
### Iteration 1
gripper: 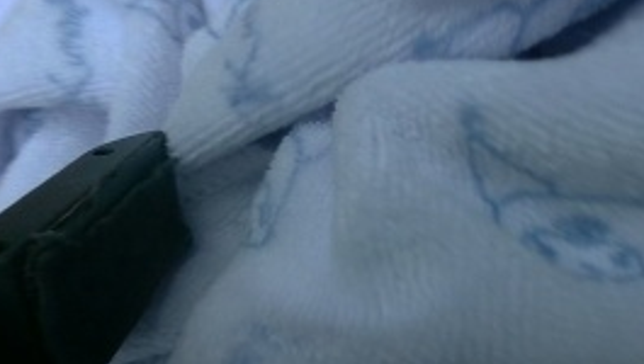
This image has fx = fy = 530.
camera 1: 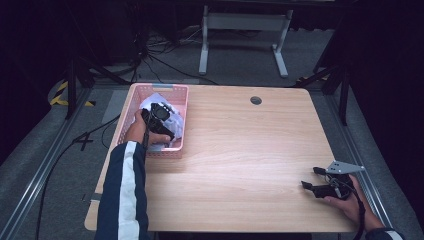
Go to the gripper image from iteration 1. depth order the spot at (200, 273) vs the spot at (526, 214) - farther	The spot at (200, 273)

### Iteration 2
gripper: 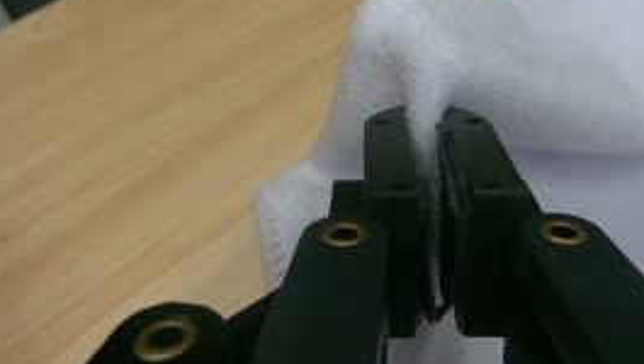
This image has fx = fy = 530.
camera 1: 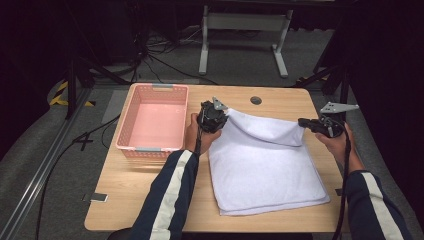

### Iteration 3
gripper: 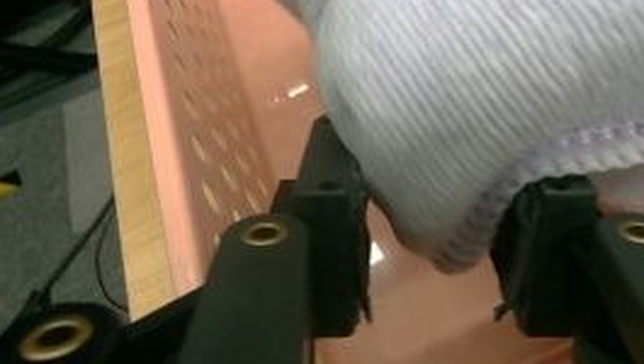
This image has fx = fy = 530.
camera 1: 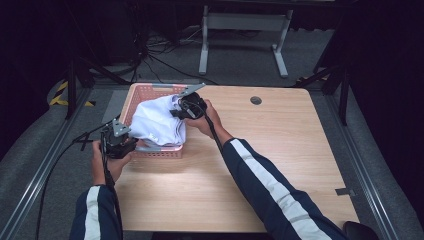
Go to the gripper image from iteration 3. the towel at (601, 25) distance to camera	77 mm
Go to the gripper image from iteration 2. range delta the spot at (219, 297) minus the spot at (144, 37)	-83 mm
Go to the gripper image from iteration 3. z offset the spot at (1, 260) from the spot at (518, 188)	1082 mm
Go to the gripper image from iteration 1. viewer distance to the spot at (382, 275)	62 mm
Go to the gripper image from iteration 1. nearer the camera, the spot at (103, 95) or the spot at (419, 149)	The spot at (419, 149)
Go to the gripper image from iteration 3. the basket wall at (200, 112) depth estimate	156 mm
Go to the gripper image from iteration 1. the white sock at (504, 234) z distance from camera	61 mm
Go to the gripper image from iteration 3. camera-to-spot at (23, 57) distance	1279 mm
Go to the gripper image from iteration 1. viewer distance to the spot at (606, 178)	57 mm
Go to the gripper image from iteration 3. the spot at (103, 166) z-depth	1223 mm
